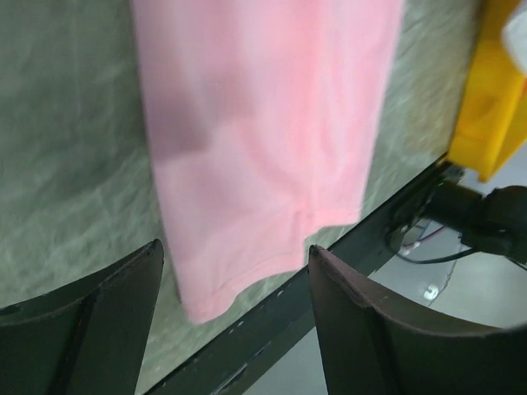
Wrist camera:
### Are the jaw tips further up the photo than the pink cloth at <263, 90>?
no

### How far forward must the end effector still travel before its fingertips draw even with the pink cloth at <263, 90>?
approx. 120 millimeters

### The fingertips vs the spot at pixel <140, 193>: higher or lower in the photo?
lower

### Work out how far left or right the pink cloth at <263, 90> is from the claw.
right by 14 millimeters

